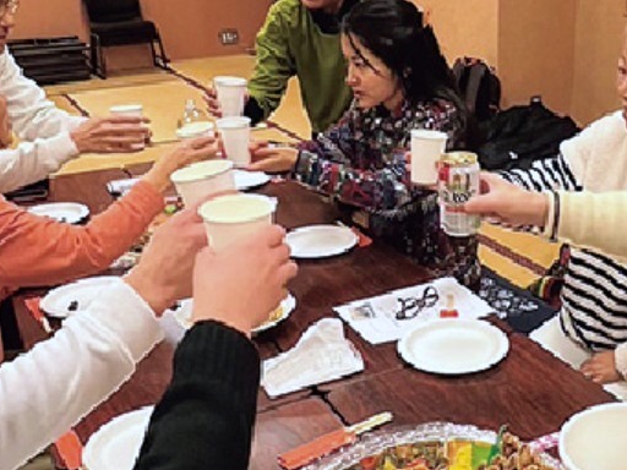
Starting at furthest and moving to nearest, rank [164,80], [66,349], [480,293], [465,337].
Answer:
[164,80] > [480,293] > [465,337] > [66,349]

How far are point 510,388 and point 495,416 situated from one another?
97 mm

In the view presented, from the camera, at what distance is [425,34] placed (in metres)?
2.34

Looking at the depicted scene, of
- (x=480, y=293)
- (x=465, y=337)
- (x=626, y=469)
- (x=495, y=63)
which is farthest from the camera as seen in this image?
(x=495, y=63)

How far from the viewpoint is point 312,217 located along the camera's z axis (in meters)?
2.40

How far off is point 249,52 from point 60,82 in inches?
84.7

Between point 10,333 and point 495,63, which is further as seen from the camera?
point 495,63

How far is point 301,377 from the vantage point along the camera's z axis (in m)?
1.51

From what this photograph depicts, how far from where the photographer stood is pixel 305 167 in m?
2.35

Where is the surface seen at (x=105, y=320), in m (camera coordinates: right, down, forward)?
(-0.30, 0.13, 1.21)

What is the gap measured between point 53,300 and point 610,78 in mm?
4476

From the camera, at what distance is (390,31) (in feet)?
7.59

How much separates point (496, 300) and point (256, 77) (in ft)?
4.57

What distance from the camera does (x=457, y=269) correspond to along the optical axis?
2.19 m

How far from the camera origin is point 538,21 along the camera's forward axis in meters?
5.43

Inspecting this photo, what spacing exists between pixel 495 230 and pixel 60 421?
3183mm

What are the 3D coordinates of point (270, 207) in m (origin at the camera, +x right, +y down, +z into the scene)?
(-0.06, -0.04, 1.30)

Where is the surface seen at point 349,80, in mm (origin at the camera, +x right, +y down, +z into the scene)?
(121, -469, 2450)

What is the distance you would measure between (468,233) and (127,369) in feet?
2.68

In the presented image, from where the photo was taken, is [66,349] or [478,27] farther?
[478,27]

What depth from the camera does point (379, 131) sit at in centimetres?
250

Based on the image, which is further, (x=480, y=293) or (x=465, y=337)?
(x=480, y=293)

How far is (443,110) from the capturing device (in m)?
2.37
